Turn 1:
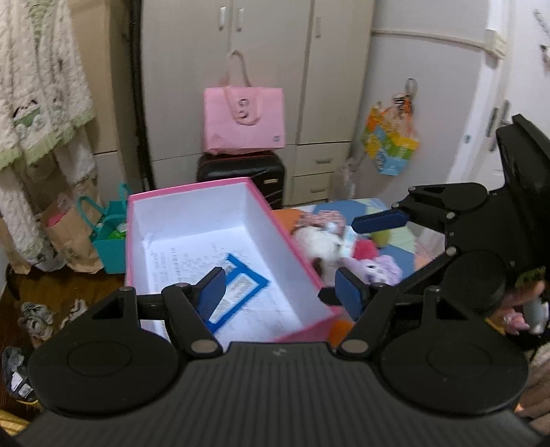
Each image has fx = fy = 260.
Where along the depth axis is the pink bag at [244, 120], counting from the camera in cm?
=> Around 95.3 centimeters.
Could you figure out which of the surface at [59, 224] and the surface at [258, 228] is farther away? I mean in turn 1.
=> The surface at [59, 224] is further.
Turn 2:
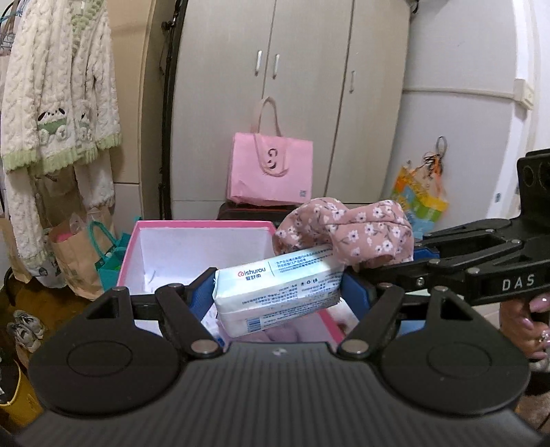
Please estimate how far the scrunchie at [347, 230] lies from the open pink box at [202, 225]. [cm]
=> It comes to 27.9 centimeters.
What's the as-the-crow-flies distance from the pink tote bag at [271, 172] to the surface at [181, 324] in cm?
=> Around 91.7 centimeters.
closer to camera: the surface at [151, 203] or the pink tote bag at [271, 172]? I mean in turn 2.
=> Looks like the pink tote bag at [271, 172].
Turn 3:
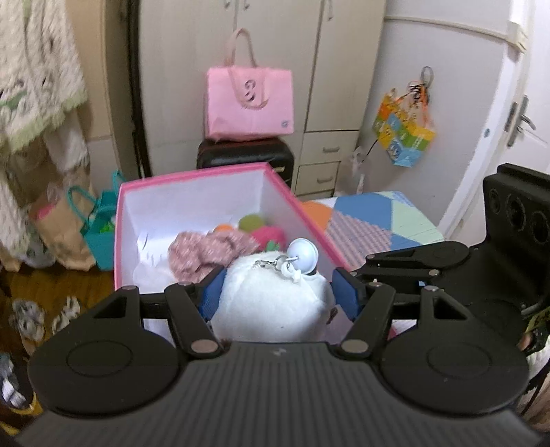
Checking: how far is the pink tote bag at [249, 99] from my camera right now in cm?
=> The camera is 85.2 centimeters from the pink tote bag at [249, 99].
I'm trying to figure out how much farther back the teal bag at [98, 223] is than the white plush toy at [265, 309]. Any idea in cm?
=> 68.2 centimeters.
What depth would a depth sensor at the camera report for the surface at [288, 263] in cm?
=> About 14.5 centimeters from the camera.
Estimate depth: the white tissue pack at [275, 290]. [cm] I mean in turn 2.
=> The white tissue pack at [275, 290] sits about 13.1 centimeters away.
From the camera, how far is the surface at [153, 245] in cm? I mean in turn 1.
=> The camera is 42.3 centimeters from the surface at [153, 245].
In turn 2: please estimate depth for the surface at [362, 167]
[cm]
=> About 121.4 centimeters.
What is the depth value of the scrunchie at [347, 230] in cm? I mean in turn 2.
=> The camera is 12.5 centimeters from the scrunchie at [347, 230].
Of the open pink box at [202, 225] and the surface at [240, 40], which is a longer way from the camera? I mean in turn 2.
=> Looks like the surface at [240, 40].
